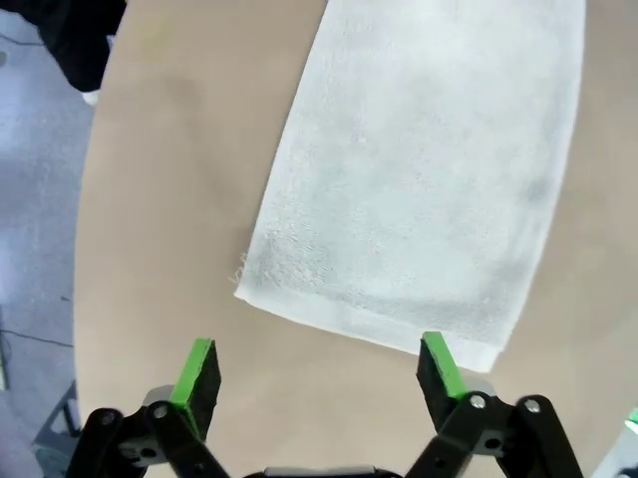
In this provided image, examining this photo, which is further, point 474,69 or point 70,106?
point 70,106

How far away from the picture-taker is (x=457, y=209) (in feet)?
0.750

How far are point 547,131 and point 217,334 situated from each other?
28.1 cm

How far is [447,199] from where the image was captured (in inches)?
8.95

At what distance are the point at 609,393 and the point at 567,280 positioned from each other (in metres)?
0.170

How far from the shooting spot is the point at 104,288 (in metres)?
0.239

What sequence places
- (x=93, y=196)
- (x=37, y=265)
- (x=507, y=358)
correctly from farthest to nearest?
1. (x=37, y=265)
2. (x=507, y=358)
3. (x=93, y=196)

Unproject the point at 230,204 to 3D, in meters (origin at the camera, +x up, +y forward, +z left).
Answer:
(0.026, 0.228, 0.056)

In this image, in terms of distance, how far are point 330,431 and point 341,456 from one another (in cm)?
3.1

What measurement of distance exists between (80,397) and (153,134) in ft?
0.800

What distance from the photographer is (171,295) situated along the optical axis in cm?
24.0

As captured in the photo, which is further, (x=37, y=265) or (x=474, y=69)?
(x=37, y=265)

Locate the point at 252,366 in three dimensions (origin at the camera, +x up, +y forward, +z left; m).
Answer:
(-0.089, 0.251, 0.048)

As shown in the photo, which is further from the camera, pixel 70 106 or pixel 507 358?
pixel 70 106

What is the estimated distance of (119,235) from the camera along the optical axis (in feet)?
0.758

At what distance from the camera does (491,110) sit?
0.704 ft

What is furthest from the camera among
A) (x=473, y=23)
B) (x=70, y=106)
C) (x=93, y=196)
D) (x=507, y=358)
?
(x=70, y=106)

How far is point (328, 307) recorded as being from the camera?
0.242m

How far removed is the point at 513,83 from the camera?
0.210 metres

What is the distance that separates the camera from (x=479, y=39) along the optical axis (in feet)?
0.668

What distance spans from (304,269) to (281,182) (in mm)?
58

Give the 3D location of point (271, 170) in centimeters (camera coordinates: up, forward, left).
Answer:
(4.7, 22.3, 2.9)

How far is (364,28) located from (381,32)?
0.44 inches
